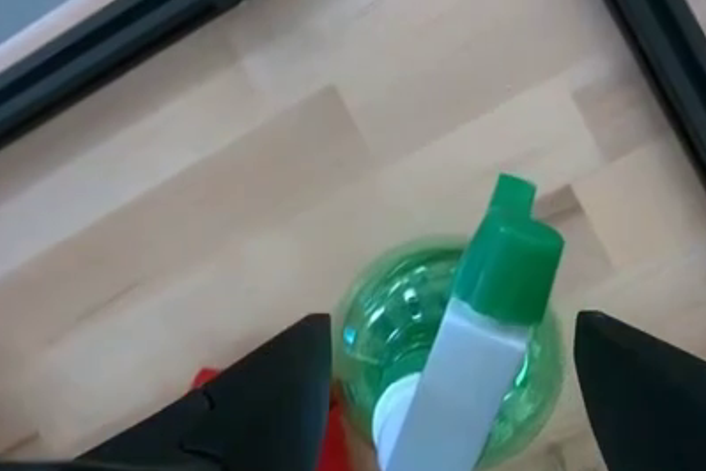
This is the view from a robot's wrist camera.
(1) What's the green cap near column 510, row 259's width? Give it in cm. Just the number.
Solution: 1.4
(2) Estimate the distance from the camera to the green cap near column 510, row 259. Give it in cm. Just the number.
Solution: 8.5
